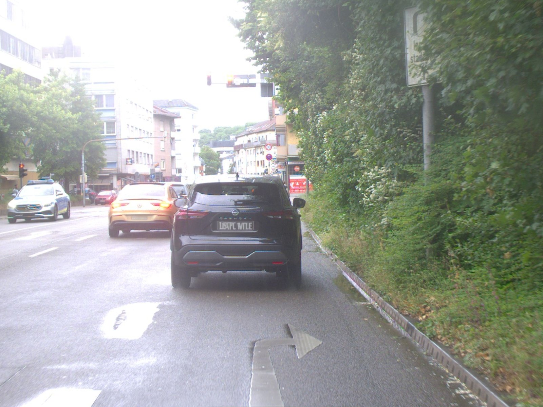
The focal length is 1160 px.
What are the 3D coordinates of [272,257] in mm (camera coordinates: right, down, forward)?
(9, 696, 15198)

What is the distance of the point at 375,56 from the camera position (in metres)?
13.8

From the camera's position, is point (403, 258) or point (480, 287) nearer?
point (480, 287)

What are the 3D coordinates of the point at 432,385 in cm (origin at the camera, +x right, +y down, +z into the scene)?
(122, 137, 881)

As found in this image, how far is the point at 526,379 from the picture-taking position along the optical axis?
7.58 metres

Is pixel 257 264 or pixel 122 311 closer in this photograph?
pixel 122 311

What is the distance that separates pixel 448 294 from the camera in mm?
12231

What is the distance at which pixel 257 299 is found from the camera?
15.2m

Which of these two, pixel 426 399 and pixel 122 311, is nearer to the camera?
pixel 426 399

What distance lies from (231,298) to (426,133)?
3397mm

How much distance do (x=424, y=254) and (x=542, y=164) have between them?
4504 millimetres

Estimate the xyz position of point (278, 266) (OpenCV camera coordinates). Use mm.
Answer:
(90, 804, 15066)

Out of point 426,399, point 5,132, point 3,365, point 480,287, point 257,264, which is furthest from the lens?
point 5,132

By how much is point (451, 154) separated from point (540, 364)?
5985 millimetres

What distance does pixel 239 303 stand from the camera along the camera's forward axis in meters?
15.1

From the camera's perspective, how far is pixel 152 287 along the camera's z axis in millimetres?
16388

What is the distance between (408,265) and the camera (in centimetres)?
1307

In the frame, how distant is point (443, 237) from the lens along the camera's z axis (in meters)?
12.1

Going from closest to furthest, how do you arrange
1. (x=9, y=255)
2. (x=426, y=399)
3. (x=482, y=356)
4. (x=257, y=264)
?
(x=426, y=399) → (x=482, y=356) → (x=257, y=264) → (x=9, y=255)

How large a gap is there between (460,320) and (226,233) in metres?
5.57

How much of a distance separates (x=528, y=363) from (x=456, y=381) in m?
1.62

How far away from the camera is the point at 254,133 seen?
49.8 feet

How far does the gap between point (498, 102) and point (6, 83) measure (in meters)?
56.7
